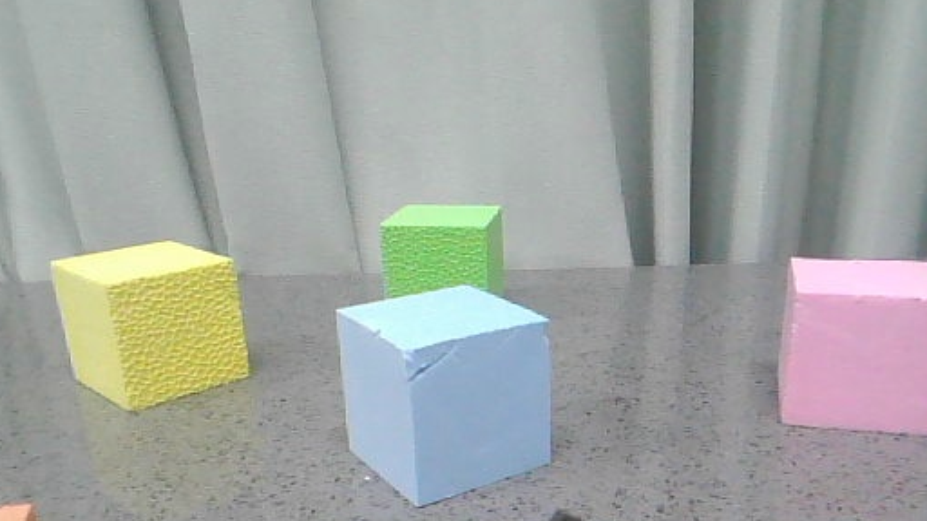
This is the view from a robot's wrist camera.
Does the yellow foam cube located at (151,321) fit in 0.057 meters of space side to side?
No
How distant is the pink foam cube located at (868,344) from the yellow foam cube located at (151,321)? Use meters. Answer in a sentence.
The distance from the yellow foam cube located at (151,321) to the pink foam cube located at (868,344) is 0.310 meters.
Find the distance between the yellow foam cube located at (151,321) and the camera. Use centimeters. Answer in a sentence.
The camera is separated from the yellow foam cube located at (151,321) by 40.0 centimeters.
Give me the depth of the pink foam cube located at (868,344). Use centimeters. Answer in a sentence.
In camera coordinates, the pink foam cube located at (868,344) has a depth of 36.1 centimeters.
